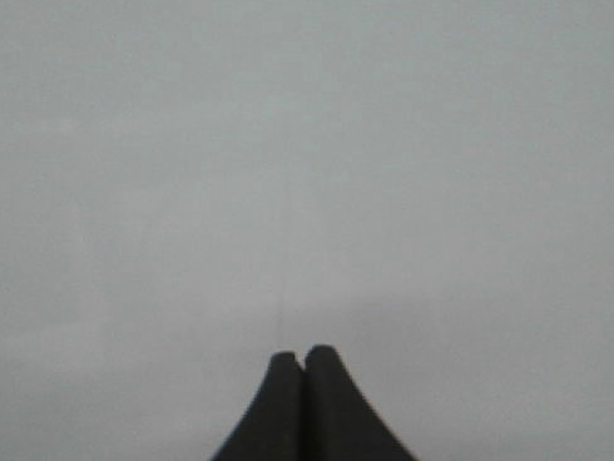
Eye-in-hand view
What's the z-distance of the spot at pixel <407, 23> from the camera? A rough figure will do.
9 in

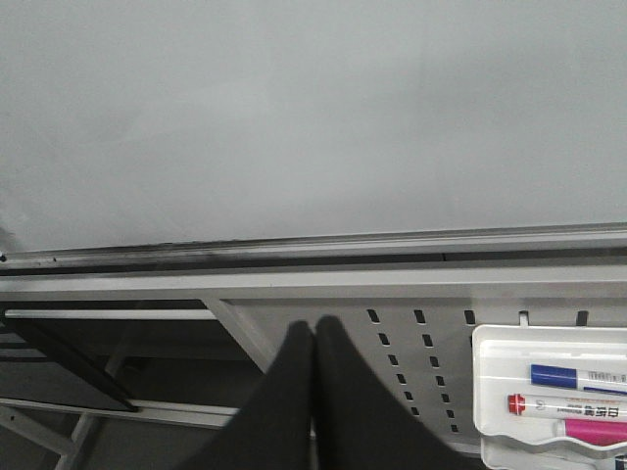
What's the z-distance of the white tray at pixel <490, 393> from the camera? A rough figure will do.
14 in

